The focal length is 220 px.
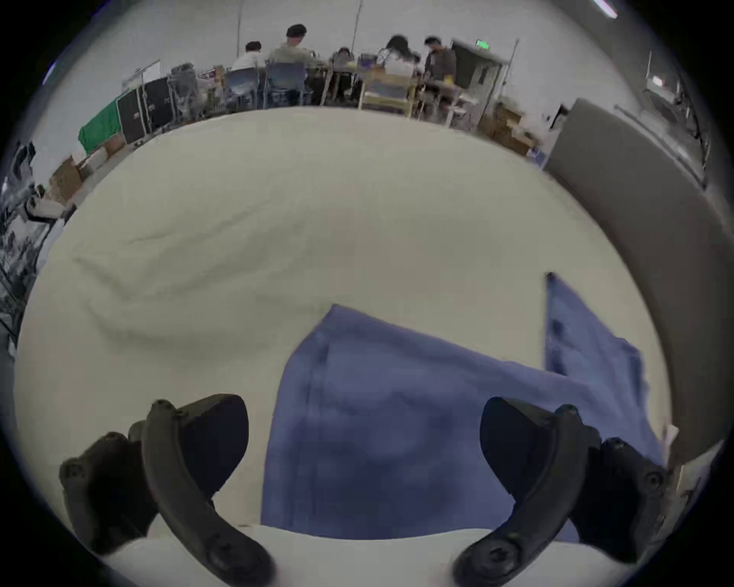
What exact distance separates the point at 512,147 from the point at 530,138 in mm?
528

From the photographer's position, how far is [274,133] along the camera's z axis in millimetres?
418

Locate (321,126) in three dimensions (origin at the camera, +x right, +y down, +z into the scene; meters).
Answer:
(-0.120, -0.443, 0.462)

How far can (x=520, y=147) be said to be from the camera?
323.4 centimetres

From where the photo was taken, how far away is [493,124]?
3.513 meters

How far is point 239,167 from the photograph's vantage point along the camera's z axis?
11.71 inches

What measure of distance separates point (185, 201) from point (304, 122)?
442 millimetres

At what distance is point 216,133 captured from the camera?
454 mm

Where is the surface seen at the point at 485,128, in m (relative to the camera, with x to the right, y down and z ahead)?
(2.887, -4.013, 3.785)

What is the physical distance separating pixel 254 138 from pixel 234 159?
0.470 feet

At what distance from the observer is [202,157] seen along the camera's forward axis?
33.5cm

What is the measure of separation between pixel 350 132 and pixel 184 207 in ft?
1.332

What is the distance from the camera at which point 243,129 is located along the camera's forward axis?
1.510ft

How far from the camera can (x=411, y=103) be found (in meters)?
1.676

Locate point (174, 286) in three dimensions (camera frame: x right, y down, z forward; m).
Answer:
(-0.186, -0.007, 0.157)

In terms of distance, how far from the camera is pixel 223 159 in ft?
1.055

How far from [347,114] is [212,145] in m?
0.454
